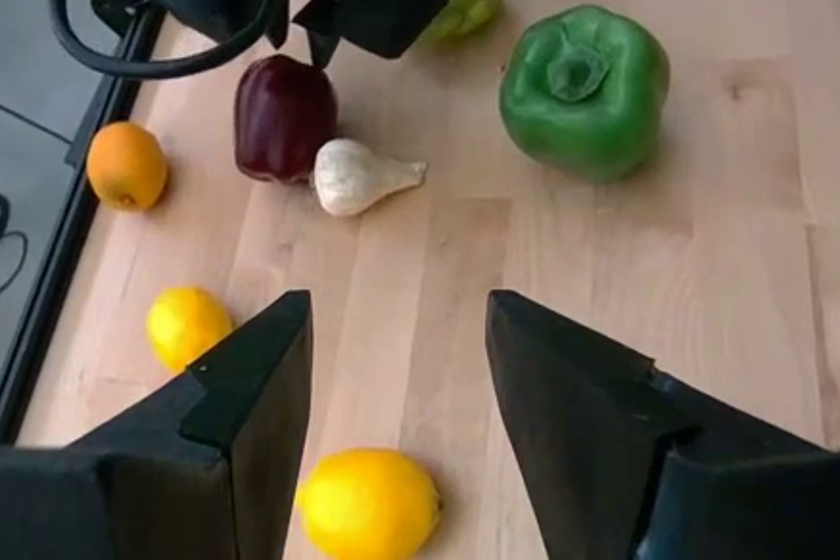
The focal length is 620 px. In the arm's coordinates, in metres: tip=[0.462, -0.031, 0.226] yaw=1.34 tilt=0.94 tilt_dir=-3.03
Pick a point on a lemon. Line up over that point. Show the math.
Lemon: pixel (369, 503)
Spot straight below the gripper: (570, 481)
Error right in the picture: about -0.085 m
Error up in the picture: about -0.009 m
Picture right, in the arm's axes = (cos(yaw), sin(yaw)) = (cos(1.34), sin(1.34)) = (0.229, 0.973)
Picture up, in the arm's axes = (-sin(yaw), cos(yaw)) = (-0.973, 0.229)
Move = error right * picture right + error up * picture up = -0.085 * (0.229, 0.973) + (-0.009) * (-0.973, 0.229) = (-0.011, -0.085) m
New position = tip + move = (0.462, -0.031) + (-0.011, -0.085) = (0.451, -0.116) m
Length of the move = sqrt((-0.011)^2 + (-0.085)^2) = 0.086 m
Already lined up (within 0.02 m)? 0.086 >= 0.02, so no
